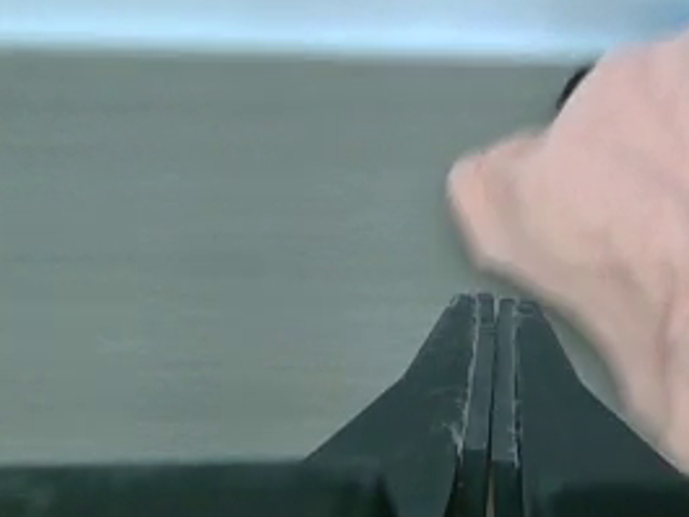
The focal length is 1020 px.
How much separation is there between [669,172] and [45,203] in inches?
15.05

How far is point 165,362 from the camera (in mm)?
595

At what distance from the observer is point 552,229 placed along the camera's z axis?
21.18 inches

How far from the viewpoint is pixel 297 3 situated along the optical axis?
68.9cm

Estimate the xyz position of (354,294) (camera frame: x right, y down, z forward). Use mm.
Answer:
(8, 21, 602)

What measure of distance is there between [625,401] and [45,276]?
0.34 m

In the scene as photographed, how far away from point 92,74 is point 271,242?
19.5 cm

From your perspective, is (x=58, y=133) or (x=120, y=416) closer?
(x=120, y=416)

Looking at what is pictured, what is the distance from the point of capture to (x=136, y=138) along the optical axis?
2.247 ft

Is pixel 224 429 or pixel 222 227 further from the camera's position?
pixel 222 227

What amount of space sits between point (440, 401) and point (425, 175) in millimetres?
544

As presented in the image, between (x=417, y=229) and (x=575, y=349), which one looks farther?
(x=417, y=229)

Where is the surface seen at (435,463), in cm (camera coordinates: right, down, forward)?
(0.8, 1.7, 8.6)

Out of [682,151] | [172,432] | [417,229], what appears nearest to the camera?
[682,151]

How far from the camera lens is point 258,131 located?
2.219 ft

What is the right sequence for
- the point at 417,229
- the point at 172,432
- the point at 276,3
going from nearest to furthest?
the point at 172,432 → the point at 417,229 → the point at 276,3

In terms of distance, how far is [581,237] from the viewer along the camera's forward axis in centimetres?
52.8

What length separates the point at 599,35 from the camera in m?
0.68

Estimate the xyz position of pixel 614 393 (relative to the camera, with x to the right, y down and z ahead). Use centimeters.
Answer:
(14.7, 7.4, 54.3)

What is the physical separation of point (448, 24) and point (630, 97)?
178 millimetres

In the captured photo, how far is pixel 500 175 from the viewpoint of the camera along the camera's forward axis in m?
0.57

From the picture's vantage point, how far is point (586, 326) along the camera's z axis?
54.1cm

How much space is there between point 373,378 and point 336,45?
254 millimetres
